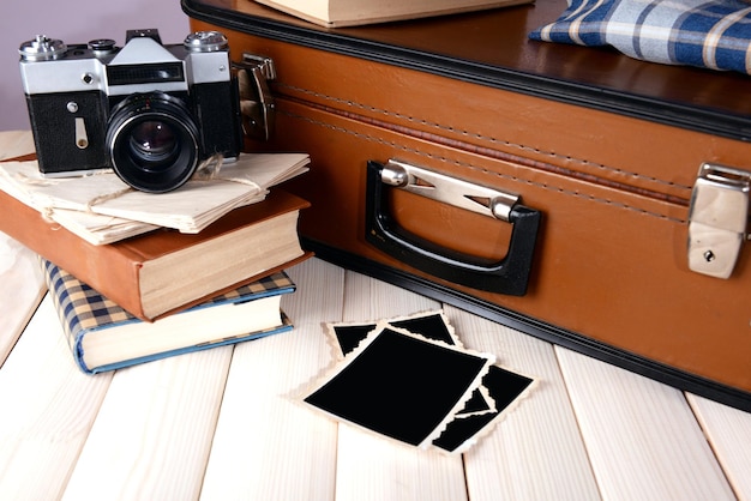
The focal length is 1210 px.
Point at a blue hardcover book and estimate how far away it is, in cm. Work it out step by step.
Location: (169, 332)
Edge pixels: (64, 327), (287, 318)
Size in the image = √((287 − 64)² + (327 − 318)²) = 223 px
Physical size ≈ 14.1 cm
Distance from the camera = focal length × physical size ÷ size in the image = 1210 × 14.1 ÷ 223 = 76.5 cm
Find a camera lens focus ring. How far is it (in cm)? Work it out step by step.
Location: (152, 142)
Edge pixels: (137, 94), (168, 191)
Size in the image = √((168 − 137)² + (191 − 94)²) = 102 px
Physical size ≈ 6.5 cm
Distance from the camera = focal length × physical size ÷ size in the image = 1210 × 6.5 ÷ 102 = 77.1 cm
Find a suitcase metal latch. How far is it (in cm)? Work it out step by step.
Location: (718, 219)
Edge pixels: (712, 276), (725, 167)
Size in the image = √((725 − 712)² + (276 − 167)²) = 110 px
Physical size ≈ 6.4 cm
Distance from the camera = focal length × physical size ÷ size in the image = 1210 × 6.4 ÷ 110 = 70.4 cm
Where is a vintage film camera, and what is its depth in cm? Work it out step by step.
Location: (132, 106)
Edge pixels: (26, 103), (238, 110)
Size in the image = √((238 − 26)² + (110 − 103)²) = 212 px
Physical size ≈ 13.5 cm
Distance from the camera = focal length × physical size ÷ size in the image = 1210 × 13.5 ÷ 212 = 77.1 cm
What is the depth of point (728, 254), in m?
0.704
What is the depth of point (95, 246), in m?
0.746
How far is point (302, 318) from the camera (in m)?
0.810
